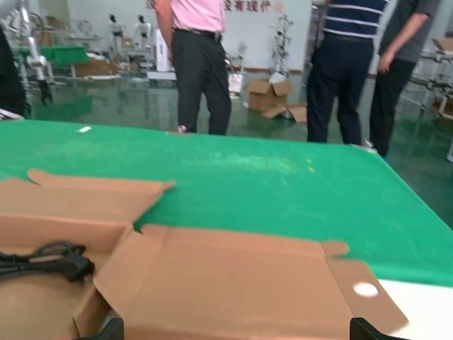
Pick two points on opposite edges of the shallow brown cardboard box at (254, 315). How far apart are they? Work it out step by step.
Actual size ≈ 28.6 cm
Edges: (109, 302), (399, 328)
Size in the image = √((399 − 109)² + (328 − 302)²) = 291 px
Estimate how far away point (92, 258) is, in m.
0.462
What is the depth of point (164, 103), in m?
4.275
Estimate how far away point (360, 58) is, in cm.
188.5
